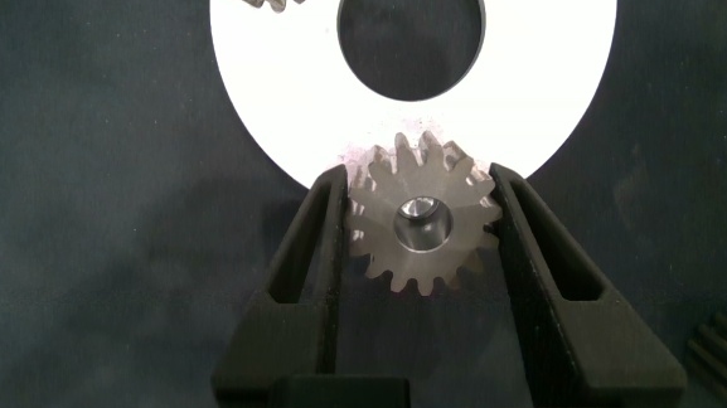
Operator: From where this photo was taken, how far away is pixel (83, 403)?
a: 13.1 cm b: 30.9 cm c: 47.3 cm d: 20.1 cm
Robot: d: 20.1 cm
Operator: Say whether pixel (77, 11) sits closer to the lens than pixel (221, 319) does.
a: Yes b: No
Robot: a: Yes
Operator: If I'm looking through this camera, how far away is pixel (515, 39)?
a: 9.0 cm b: 13.6 cm
Robot: b: 13.6 cm
